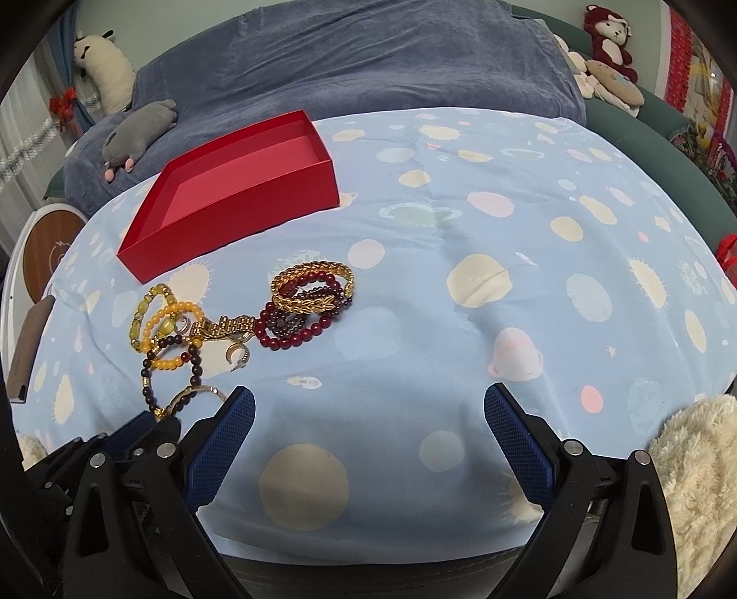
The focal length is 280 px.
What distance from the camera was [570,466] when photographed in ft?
0.18

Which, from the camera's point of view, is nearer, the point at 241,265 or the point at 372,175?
the point at 241,265

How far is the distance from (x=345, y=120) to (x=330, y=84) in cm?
60.3

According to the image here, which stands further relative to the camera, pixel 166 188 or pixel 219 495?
pixel 166 188

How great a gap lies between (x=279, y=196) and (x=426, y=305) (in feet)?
0.53

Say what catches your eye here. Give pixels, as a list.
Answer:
- gold leaf-pattern bangle [313, 287]
- dark red plush monkey [607, 34]

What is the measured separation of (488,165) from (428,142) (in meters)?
0.09

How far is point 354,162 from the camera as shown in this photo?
0.32 meters

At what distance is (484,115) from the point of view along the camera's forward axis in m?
0.41

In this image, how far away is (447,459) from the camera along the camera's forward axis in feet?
0.43

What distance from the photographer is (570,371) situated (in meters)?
0.15

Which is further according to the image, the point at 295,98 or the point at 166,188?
the point at 295,98

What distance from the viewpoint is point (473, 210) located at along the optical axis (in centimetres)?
24.0

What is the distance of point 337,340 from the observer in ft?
0.59

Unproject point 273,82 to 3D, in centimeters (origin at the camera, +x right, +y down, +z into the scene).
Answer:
(-41.3, -97.6, 87.9)

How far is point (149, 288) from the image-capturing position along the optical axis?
23.8 cm

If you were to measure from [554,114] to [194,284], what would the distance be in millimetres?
1236

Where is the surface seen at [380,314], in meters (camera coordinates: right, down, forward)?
(0.007, 0.002, 0.189)
